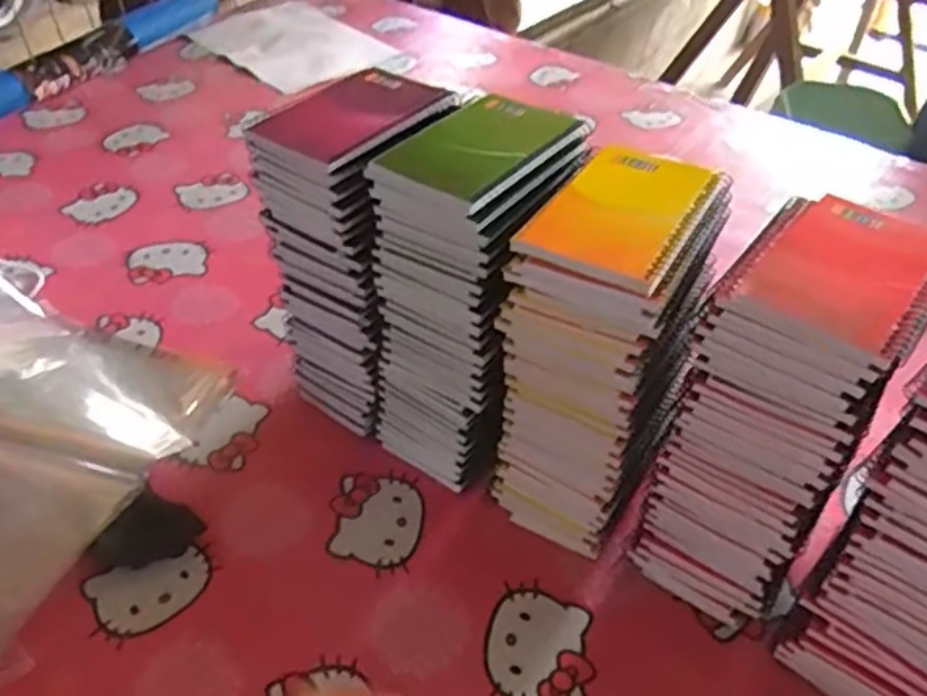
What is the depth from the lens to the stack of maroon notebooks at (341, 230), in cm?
64.2
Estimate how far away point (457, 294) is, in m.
0.545
